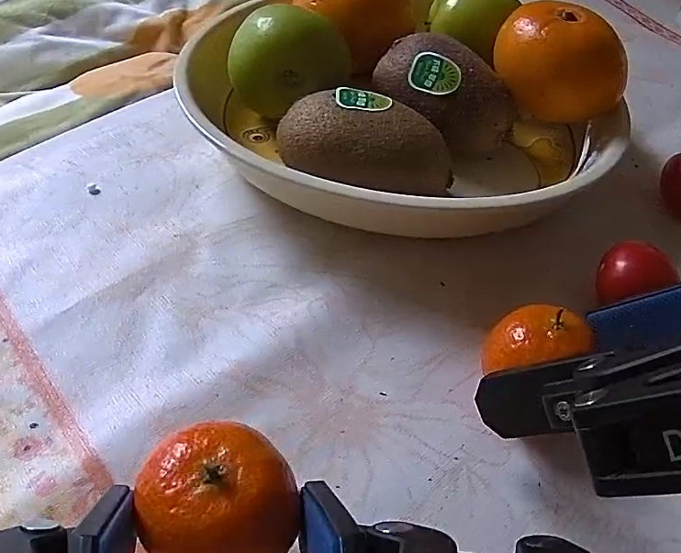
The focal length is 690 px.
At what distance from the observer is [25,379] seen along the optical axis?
207 mm

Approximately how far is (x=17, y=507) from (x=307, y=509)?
0.097 metres

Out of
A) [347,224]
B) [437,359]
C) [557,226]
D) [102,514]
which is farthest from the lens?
[557,226]

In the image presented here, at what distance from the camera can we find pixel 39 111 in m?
0.611

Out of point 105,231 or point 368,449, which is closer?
point 368,449

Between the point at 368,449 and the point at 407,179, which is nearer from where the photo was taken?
the point at 368,449

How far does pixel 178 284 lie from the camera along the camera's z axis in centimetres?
24.0

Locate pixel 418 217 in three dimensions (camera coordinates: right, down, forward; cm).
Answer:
(2.7, -2.0, 23.3)

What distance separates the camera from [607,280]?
22.9 centimetres

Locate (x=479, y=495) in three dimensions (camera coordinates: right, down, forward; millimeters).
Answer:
(42, 62, 188)

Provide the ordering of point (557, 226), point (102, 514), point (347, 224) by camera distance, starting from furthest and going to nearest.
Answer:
point (557, 226) → point (347, 224) → point (102, 514)

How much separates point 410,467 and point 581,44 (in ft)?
0.592

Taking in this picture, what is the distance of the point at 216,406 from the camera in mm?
204

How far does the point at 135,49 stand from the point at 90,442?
64.7cm

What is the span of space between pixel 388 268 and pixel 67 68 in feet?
1.945

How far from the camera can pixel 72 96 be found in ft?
2.075

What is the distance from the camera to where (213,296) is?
0.236 m

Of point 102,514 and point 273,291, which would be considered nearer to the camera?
point 102,514

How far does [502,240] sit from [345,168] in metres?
0.071

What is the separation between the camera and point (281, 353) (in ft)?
0.720

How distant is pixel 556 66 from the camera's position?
0.258m

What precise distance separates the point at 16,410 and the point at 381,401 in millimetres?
116

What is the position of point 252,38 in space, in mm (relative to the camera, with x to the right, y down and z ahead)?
(-34, -101, 275)
